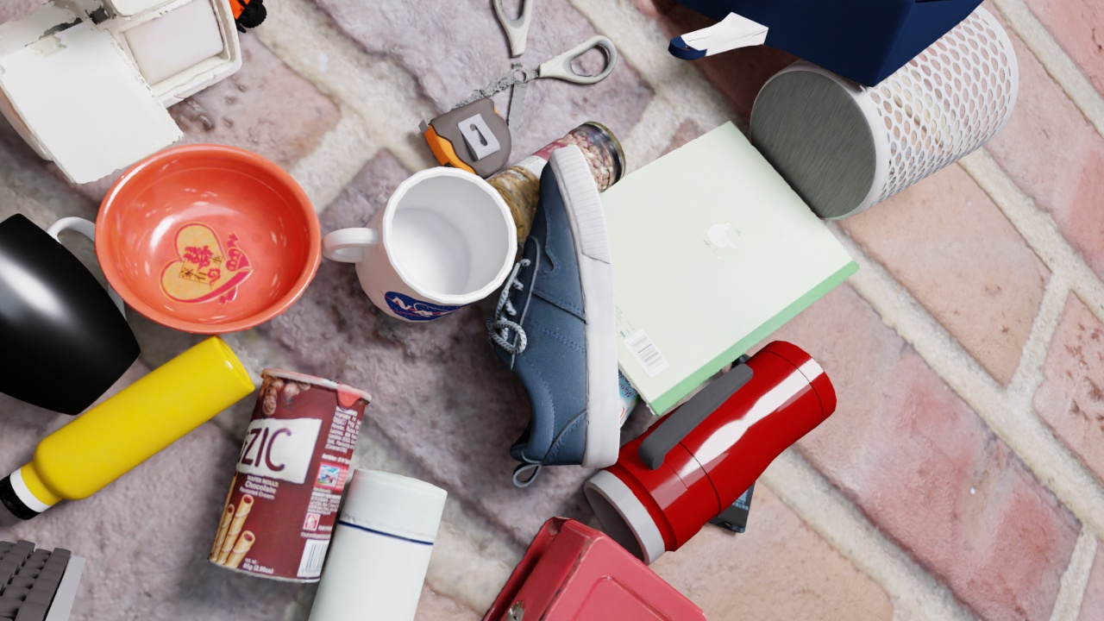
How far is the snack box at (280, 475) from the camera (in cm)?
50.3
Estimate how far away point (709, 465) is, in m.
0.569
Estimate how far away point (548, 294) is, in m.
0.514
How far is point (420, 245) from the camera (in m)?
0.503
